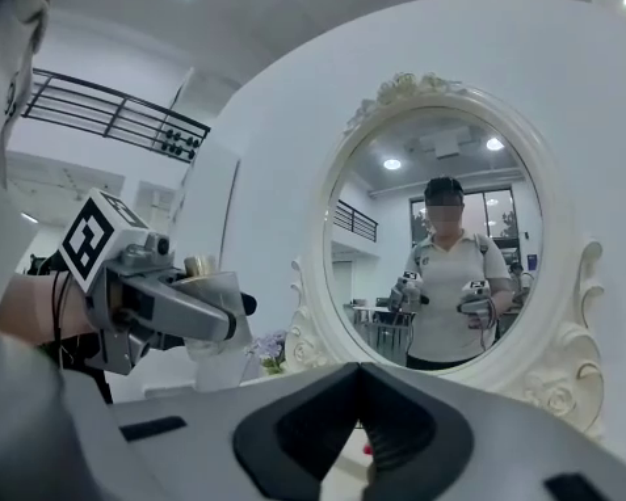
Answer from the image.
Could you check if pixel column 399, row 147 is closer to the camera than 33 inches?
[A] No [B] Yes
[B]

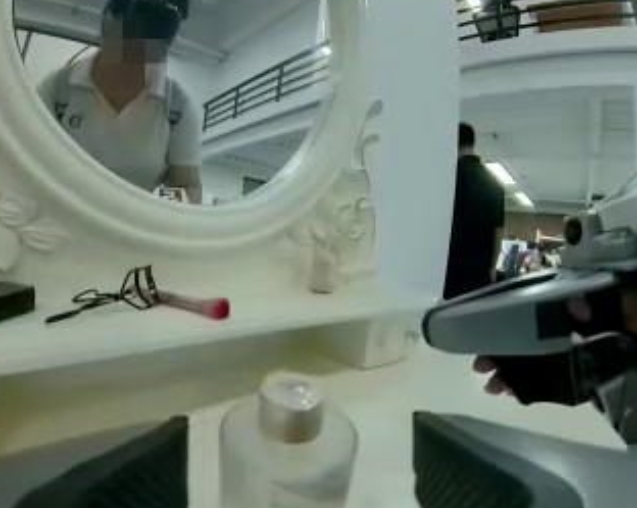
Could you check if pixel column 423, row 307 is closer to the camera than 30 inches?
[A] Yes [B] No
[A]

